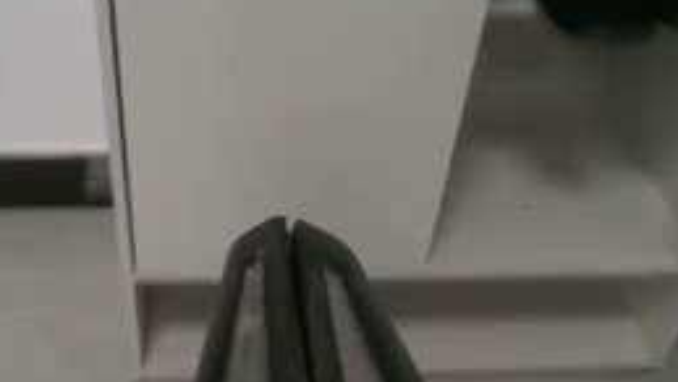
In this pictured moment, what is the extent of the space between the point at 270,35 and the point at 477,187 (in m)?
0.293

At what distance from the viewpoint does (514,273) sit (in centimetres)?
68.0

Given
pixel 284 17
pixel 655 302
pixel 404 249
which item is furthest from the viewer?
pixel 655 302

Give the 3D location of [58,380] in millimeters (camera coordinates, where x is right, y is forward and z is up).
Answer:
(-237, 690, -159)

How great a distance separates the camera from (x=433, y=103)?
56.6 cm

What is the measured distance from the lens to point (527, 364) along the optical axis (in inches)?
29.78

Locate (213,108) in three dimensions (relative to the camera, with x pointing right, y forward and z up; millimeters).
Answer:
(-79, 533, 50)

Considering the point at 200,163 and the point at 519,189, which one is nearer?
the point at 200,163

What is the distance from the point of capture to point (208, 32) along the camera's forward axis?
502 millimetres

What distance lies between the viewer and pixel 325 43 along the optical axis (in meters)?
0.522

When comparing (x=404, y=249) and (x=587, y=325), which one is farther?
(x=587, y=325)

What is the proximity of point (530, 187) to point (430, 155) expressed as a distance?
0.191 metres

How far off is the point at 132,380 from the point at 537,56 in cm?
48.1

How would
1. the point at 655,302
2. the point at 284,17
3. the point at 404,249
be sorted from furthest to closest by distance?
the point at 655,302 → the point at 404,249 → the point at 284,17

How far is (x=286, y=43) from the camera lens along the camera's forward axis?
20.34 inches

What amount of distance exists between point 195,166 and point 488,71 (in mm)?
392

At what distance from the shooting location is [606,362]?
76.8 centimetres

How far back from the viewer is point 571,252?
698 mm

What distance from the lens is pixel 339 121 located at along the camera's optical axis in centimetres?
55.9

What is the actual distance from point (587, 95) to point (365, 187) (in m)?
0.353

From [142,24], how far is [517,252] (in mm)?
349

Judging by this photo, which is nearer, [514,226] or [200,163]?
[200,163]

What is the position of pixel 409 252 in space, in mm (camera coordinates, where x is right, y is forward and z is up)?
(49, 644, -46)
